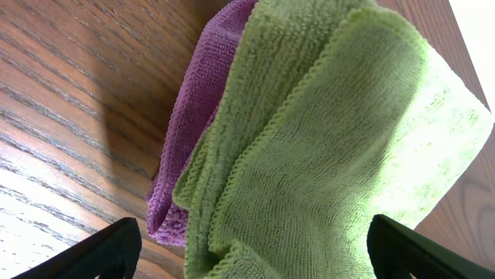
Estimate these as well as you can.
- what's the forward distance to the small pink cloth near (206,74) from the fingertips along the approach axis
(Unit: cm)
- 5.0 centimeters ahead.
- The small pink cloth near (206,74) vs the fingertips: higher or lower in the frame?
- The small pink cloth near (206,74) is higher in the frame.
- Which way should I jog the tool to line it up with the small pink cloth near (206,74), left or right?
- Left, that's it.
